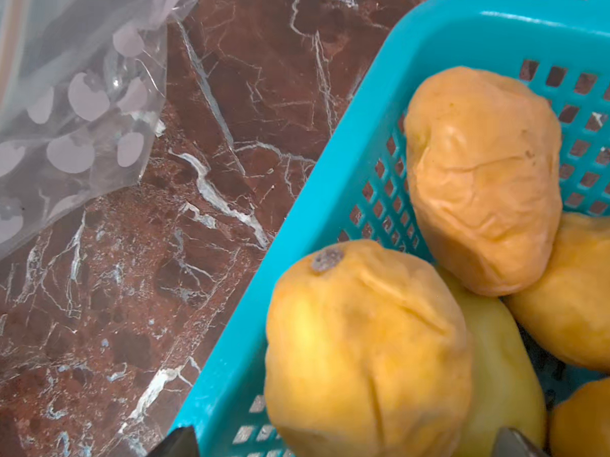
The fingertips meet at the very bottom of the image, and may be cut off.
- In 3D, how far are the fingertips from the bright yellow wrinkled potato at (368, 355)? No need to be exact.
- 3 centimetres
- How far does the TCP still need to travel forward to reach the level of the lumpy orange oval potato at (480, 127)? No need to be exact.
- 6 centimetres
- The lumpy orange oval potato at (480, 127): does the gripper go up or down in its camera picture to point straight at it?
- up
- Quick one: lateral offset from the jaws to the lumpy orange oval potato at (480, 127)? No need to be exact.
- right: 5 centimetres
